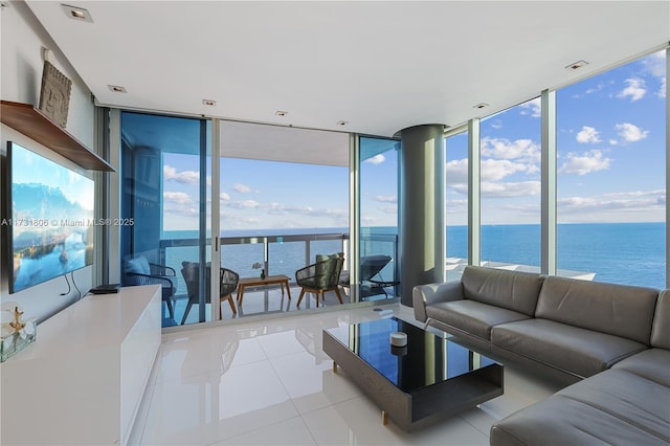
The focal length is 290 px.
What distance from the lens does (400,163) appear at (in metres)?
4.66

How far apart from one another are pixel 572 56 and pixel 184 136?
3.98 metres

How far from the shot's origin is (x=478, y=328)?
262cm

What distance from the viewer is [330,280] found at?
439cm

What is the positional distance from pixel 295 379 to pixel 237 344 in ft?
3.31

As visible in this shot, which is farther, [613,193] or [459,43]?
[613,193]

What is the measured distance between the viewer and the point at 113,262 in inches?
130

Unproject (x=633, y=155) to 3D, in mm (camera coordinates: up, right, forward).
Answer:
(614, 2719, 2646)

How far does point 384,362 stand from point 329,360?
87cm

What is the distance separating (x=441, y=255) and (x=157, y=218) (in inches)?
148

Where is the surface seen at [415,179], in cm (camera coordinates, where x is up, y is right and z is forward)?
(63, 115, 420)

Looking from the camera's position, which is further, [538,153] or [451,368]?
[538,153]

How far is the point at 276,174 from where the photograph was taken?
844cm

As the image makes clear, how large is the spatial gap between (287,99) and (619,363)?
3.42 metres

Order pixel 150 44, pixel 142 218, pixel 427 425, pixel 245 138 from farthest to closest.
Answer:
pixel 245 138
pixel 142 218
pixel 150 44
pixel 427 425

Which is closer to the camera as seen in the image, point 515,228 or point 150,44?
point 150,44

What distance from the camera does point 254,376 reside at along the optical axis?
2.43m

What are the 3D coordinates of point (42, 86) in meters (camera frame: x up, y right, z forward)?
(0.90, -1.93, 1.92)

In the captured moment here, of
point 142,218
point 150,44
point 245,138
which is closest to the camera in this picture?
point 150,44

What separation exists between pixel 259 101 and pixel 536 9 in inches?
97.1

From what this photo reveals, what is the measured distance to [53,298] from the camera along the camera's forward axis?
2.16m

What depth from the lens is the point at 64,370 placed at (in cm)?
142

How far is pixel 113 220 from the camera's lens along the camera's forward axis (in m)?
3.31
